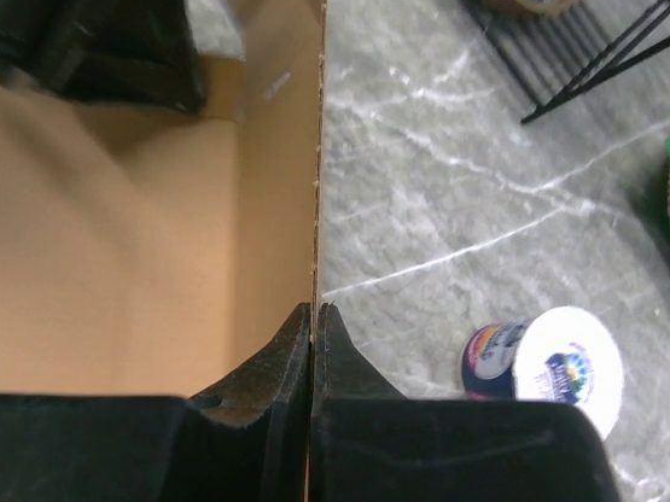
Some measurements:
**I want to know how far the spot at (x=207, y=124) is from the camera. Reply in plain English.**
From the lens, the spot at (x=207, y=124) is about 244 millimetres away.

**Work out how far the spot at (x=31, y=359) is from the camera's viewpoint. Reply in plain English.**
Measured from the camera, the spot at (x=31, y=359) is 201 millimetres away.

**What's the range from the camera to the spot at (x=307, y=381)? Reply in plain English.**
The scene depth at the spot at (x=307, y=381) is 93 millimetres.

**what depth is the spot at (x=185, y=18) at
Reply in plain English.**
The z-distance from the camera to the spot at (x=185, y=18) is 182 millimetres.

**Report the depth value at the spot at (x=57, y=412). Reply in plain English.**
From the lens, the spot at (x=57, y=412) is about 33 millimetres away.

**What's the depth to the spot at (x=156, y=261)? Reply in plain English.**
The distance from the camera to the spot at (x=156, y=261) is 226 millimetres.

